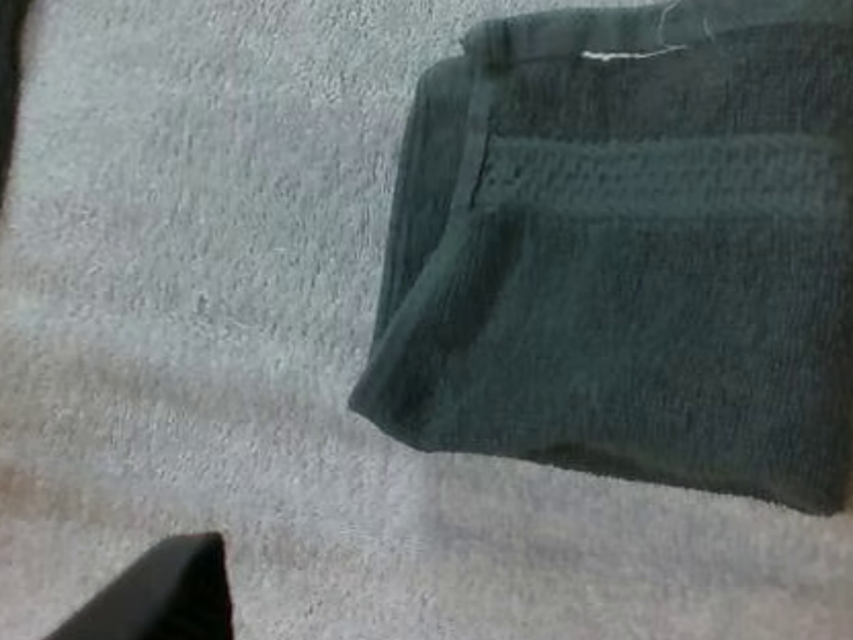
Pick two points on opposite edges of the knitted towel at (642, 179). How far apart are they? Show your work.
Actual size ≈ 13.8 cm
Edge pixels: (595, 470), (671, 2)
Size in the image = √((671 − 595)² + (470 − 2)²) = 474 px
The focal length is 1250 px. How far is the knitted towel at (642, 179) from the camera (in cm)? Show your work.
Distance = focal length × actual size / size in the image = 1250 × 13.8 / 474 = 36.4 cm
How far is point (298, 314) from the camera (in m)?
0.427
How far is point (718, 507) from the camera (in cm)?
34.9
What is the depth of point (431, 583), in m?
0.383
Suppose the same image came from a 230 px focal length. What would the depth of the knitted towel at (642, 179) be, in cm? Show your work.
Distance = focal length × actual size / size in the image = 230 × 13.8 / 474 = 6.7 cm
